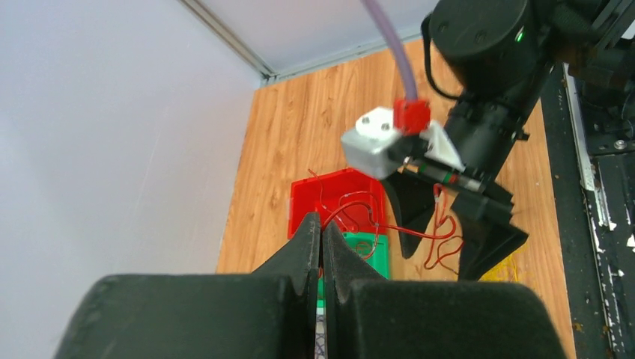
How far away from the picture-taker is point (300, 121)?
0.827 metres

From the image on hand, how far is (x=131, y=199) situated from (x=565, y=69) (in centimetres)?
82.9

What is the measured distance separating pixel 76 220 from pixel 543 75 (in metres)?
0.691

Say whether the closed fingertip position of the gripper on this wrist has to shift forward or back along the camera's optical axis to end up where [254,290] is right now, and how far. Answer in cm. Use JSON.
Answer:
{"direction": "back", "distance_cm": 11.5}

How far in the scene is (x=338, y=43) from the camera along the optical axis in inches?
34.58

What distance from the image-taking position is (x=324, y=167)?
0.733 m

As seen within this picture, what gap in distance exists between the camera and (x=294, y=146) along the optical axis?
0.807 meters

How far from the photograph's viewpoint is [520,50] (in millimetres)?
198

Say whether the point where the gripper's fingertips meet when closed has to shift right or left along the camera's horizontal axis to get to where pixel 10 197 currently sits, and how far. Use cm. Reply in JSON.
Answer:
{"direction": "left", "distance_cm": 47.6}

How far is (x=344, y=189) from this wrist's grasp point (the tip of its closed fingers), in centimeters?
51.4

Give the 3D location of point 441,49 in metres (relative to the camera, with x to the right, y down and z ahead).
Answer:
(0.076, -0.086, 0.206)

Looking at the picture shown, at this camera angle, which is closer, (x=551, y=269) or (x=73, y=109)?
(x=551, y=269)

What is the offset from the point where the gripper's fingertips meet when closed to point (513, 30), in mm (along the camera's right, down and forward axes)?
(110, -107, 35)

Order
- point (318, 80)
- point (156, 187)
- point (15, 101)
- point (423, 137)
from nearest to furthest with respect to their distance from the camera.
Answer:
point (423, 137), point (15, 101), point (156, 187), point (318, 80)

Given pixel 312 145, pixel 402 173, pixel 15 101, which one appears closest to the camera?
pixel 402 173

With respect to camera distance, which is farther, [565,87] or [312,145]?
[312,145]

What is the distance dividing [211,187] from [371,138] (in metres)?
0.680

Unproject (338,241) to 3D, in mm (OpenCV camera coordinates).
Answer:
(5, 20, 109)

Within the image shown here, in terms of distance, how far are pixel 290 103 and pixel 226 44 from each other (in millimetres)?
249

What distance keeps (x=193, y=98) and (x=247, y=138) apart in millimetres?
182

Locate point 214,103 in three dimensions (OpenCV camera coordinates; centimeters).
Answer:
(-28.3, -20.7, 84.0)

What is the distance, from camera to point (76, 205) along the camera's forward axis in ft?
1.829

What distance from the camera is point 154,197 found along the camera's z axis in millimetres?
681

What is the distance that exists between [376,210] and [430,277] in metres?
0.144

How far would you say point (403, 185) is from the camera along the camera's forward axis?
0.293m

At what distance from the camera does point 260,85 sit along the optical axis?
1001 millimetres
